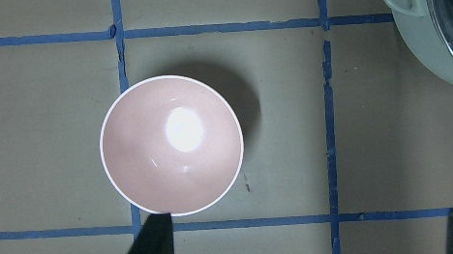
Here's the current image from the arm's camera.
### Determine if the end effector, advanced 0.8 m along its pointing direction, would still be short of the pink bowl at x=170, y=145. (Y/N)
N

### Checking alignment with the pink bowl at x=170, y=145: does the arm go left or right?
left

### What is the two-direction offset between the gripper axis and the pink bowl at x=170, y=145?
left: 0.134 m, then down: 0.082 m

